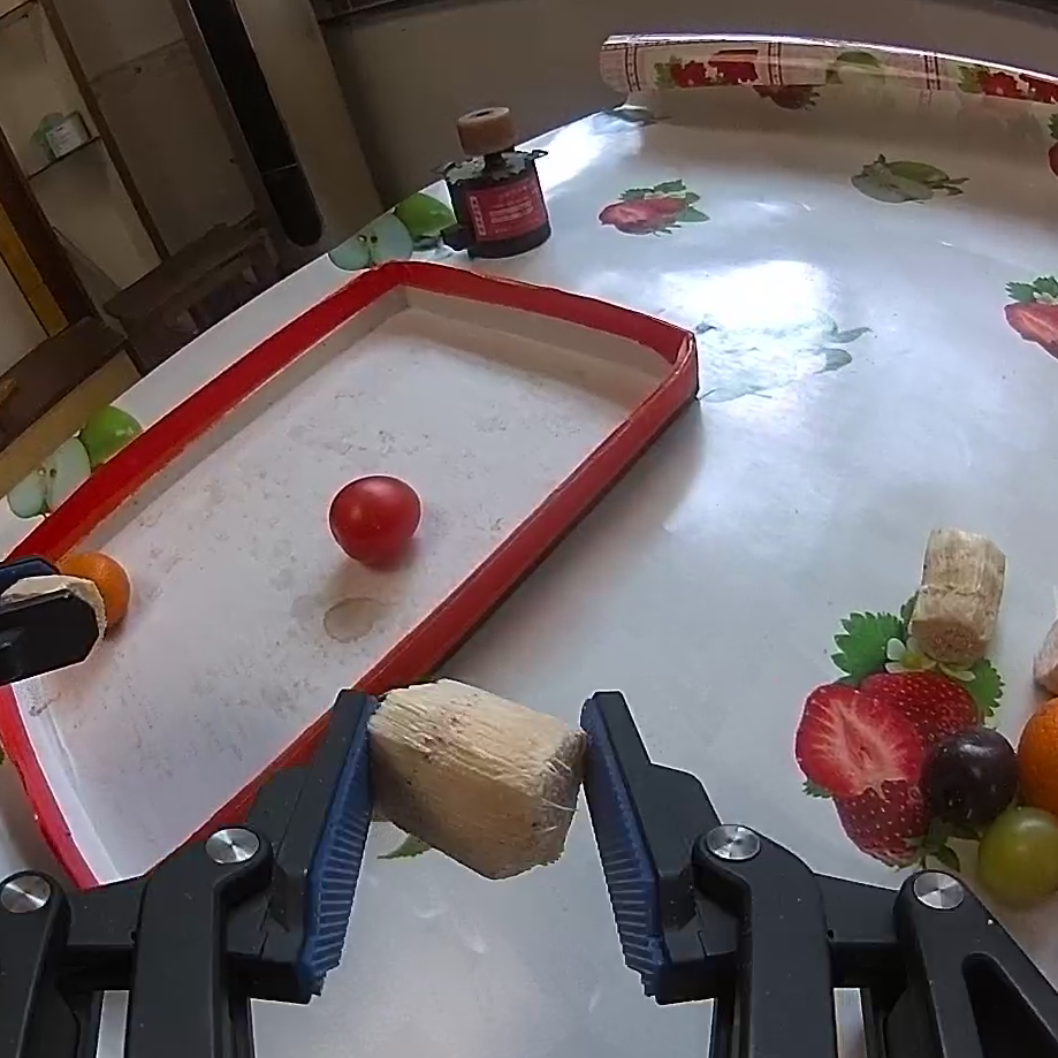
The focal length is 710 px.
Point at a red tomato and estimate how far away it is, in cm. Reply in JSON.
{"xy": [371, 511], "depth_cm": 25.2}
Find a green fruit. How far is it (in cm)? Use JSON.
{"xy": [1022, 860], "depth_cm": 12.1}
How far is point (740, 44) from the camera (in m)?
0.434
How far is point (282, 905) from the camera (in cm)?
7.3
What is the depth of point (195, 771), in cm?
22.3
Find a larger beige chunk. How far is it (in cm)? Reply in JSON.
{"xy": [472, 771], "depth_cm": 10.3}
